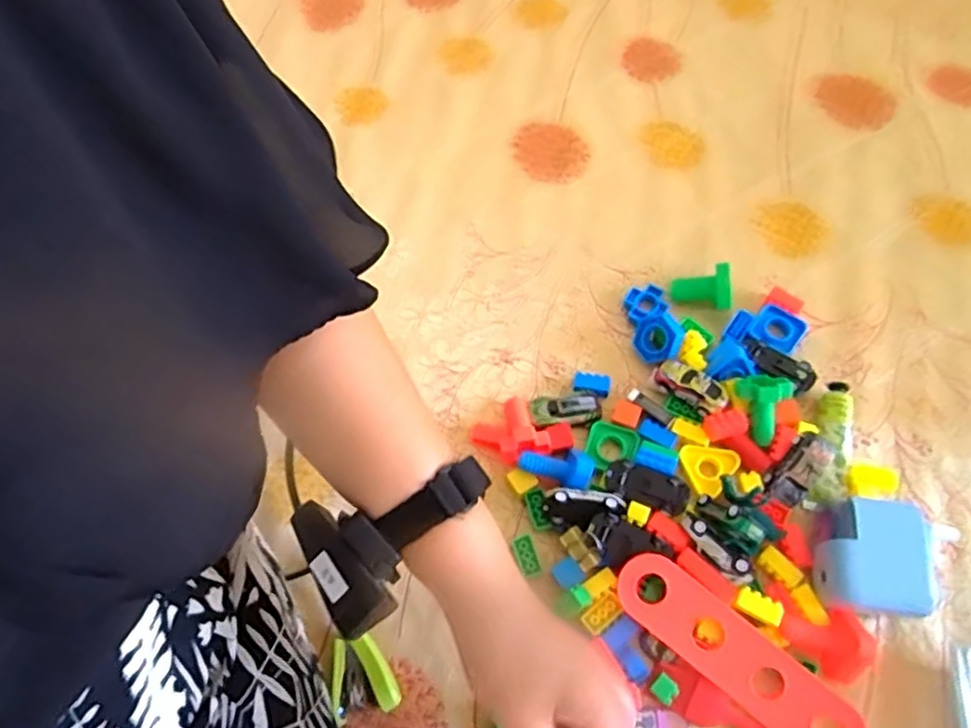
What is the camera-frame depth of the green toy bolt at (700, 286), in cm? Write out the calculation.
Edges: (668, 288), (732, 288)
Actual size parallel to the image plane ≈ 6.1 cm
Size in pixels = 732 - 668 = 64 px
Focal length ≈ 640 px
Distance from the camera = focal length * actual size / size in pixels = 640 * 6.1 / 64 = 61.0 cm
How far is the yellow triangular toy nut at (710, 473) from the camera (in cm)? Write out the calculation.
Edges: (679, 462), (741, 462)
Actual size parallel to the image plane ≈ 5.1 cm
Size in pixels = 741 - 679 = 62 px
Distance from the camera = focal length * actual size / size in pixels = 640 * 5.1 / 62 = 52.6 cm
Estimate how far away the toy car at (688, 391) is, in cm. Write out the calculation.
Edges: (659, 364), (723, 408)
Actual size parallel to the image plane ≈ 6.7 cm
Size in pixels = sqrt((723 - 659)^2 + (408 - 364)^2) = 78 px
Distance from the camera = focal length * actual size / size in pixels = 640 * 6.7 / 78 = 55.0 cm
